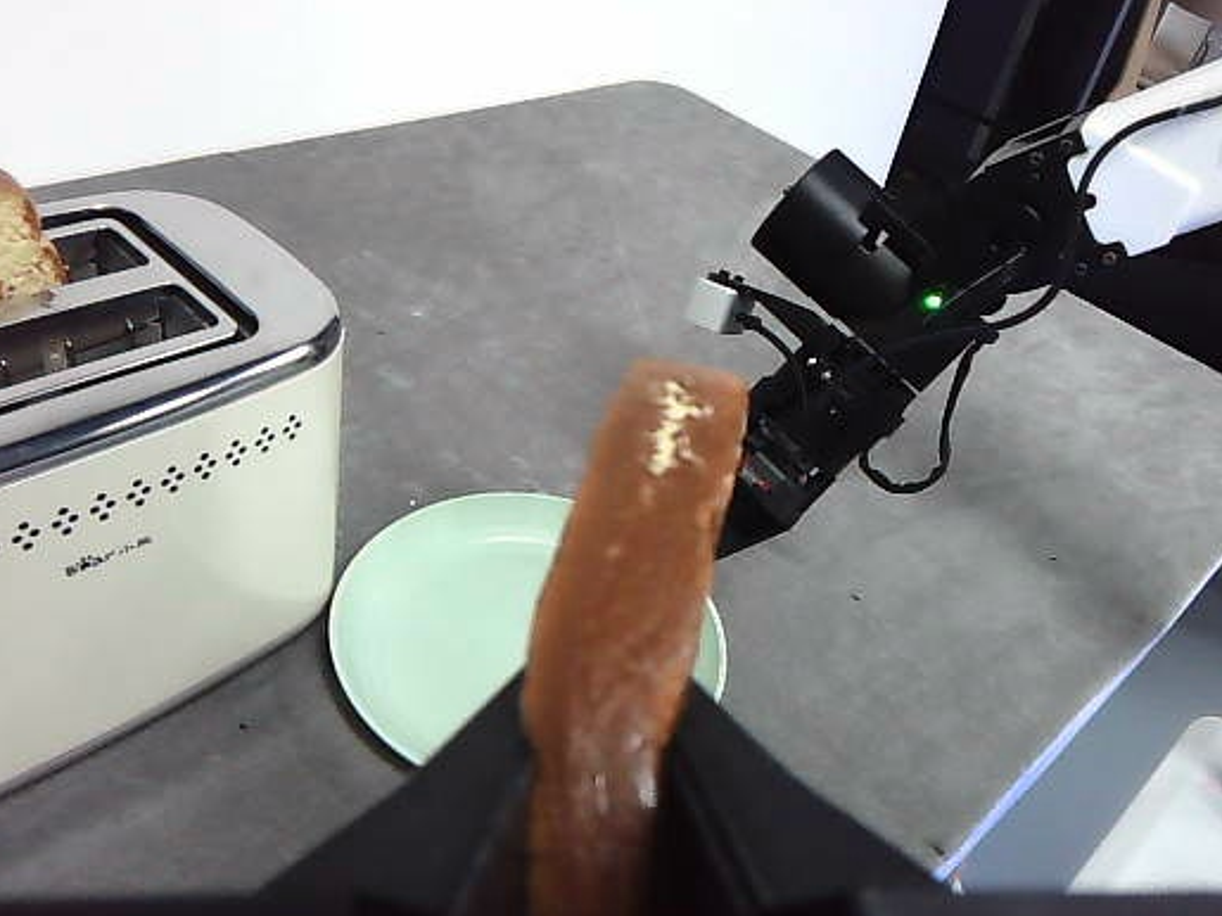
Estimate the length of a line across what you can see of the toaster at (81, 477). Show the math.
True size ≈ 23.8 cm
Opposite edges: (81, 200), (81, 751)
Size in the image = 751 − 200 = 551 px
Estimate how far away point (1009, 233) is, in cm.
49.2
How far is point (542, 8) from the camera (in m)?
1.109
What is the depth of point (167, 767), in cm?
47.7
